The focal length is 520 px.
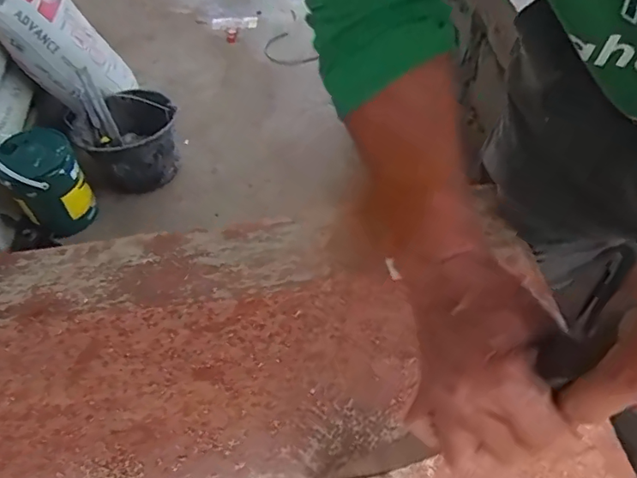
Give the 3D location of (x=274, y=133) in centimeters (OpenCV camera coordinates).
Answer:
(-13.2, -31.6, 157.5)

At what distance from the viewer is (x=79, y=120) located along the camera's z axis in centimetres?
137.2

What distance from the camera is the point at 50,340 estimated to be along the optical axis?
528 mm

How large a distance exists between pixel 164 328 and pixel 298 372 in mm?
149

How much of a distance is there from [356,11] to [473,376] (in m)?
0.224

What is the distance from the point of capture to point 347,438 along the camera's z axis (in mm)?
445

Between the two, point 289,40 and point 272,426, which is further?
point 289,40

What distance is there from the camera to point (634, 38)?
281 millimetres

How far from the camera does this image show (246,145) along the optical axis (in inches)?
62.28

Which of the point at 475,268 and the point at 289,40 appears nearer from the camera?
the point at 475,268

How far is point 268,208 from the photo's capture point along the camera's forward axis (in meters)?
1.389

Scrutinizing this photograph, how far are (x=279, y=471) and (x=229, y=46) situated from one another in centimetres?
175.9

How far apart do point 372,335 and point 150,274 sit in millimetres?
255

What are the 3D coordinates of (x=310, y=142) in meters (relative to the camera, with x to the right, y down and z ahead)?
(-0.023, -0.277, 1.500)

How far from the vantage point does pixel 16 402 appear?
486 millimetres

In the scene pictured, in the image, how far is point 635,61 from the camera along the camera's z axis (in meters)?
0.299

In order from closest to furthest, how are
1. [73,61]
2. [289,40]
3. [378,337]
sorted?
[378,337] → [73,61] → [289,40]

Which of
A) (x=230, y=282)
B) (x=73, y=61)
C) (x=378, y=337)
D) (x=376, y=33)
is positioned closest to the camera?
(x=376, y=33)

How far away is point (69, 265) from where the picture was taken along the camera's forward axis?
0.591 metres

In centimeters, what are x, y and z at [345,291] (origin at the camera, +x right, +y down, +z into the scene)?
(2.7, 5.5, 53.9)

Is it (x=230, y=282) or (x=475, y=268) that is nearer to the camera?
(x=475, y=268)

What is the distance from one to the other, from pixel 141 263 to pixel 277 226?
0.520 feet

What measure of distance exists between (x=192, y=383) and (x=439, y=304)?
280 millimetres
